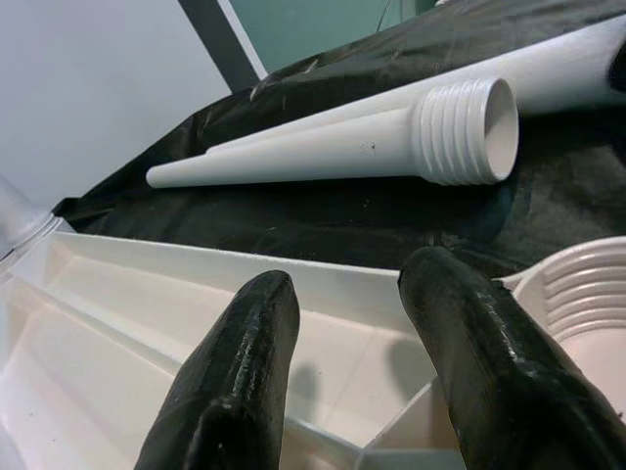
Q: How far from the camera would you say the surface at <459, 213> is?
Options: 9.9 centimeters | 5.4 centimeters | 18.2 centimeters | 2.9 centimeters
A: 18.2 centimeters
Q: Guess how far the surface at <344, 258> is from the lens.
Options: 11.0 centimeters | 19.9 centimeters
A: 19.9 centimeters
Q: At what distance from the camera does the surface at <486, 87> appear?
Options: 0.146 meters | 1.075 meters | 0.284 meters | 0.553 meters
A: 0.146 meters
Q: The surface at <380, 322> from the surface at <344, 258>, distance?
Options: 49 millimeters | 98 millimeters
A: 49 millimeters
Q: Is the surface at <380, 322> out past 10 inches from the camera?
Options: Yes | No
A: No
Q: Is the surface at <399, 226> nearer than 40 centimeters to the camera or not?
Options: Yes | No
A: Yes
